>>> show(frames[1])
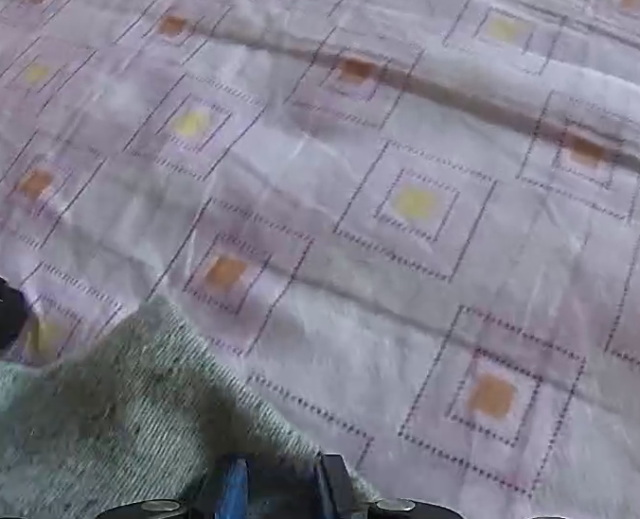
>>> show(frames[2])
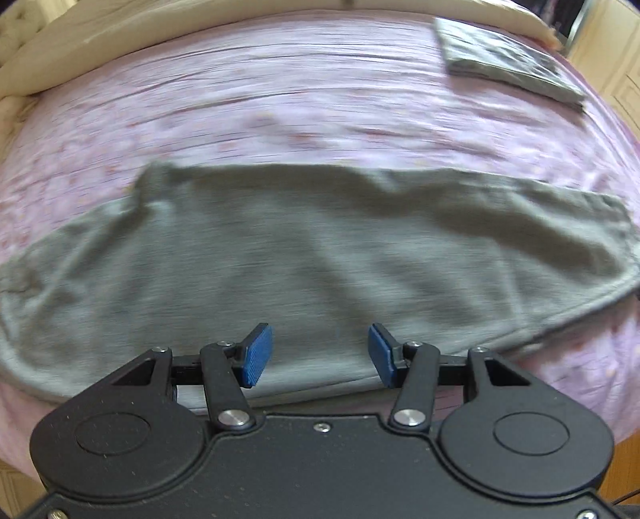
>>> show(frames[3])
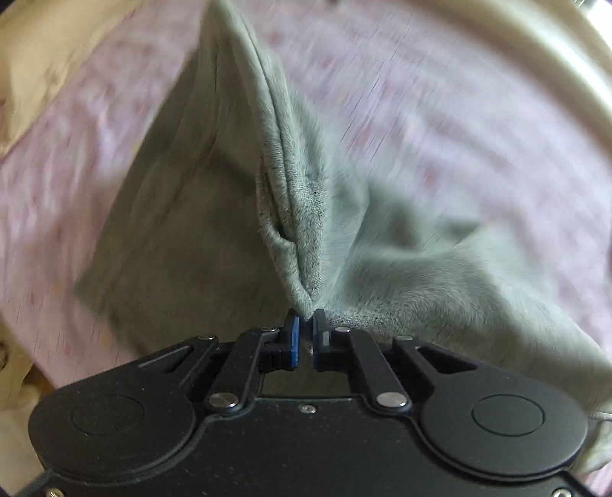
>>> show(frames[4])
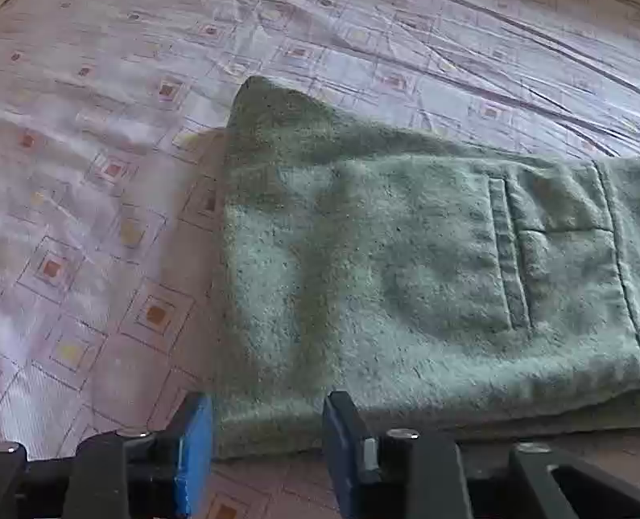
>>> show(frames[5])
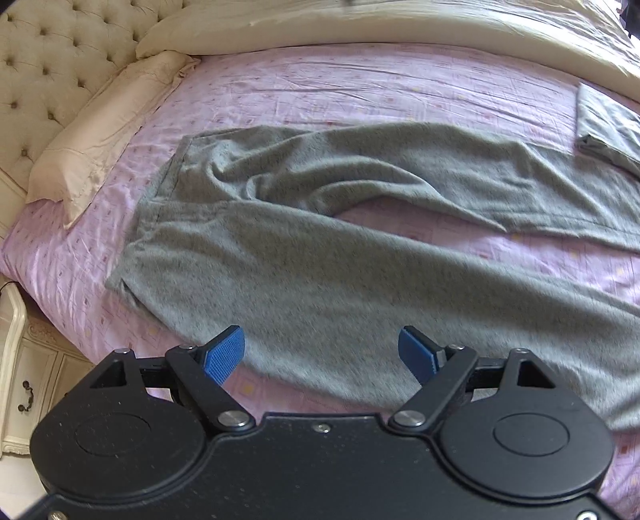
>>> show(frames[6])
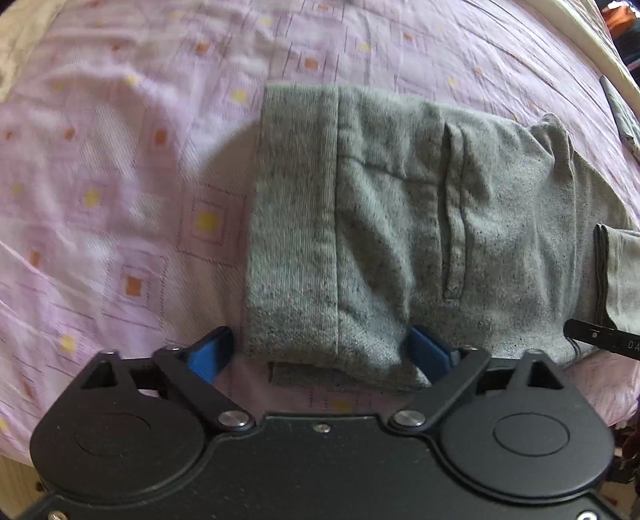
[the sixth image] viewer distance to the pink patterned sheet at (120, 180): 14.0 cm
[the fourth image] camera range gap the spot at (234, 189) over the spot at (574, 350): 6.4 cm
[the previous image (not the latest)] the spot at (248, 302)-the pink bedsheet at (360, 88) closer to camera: The spot at (248, 302)
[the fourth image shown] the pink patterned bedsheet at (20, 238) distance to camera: 37.1 cm
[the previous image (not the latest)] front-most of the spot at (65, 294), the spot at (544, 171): The spot at (544, 171)
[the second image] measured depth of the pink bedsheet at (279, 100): 33.9 cm
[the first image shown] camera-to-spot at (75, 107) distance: 25.7 cm
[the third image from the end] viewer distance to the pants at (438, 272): 32.8 cm
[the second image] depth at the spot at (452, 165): 29.4 cm
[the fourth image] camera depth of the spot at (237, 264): 33.2 cm
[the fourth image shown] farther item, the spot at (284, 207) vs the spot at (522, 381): The spot at (284, 207)
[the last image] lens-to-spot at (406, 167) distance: 15.6 cm
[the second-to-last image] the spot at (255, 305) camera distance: 32.8 cm
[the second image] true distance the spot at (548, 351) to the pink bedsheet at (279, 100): 40.9 cm
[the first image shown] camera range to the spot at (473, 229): 20.7 cm
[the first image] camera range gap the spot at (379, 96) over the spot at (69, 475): 8.9 cm
